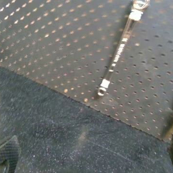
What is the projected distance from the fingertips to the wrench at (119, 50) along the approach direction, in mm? ~240 millimetres
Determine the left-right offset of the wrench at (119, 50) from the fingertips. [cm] 4.0 centimetres right
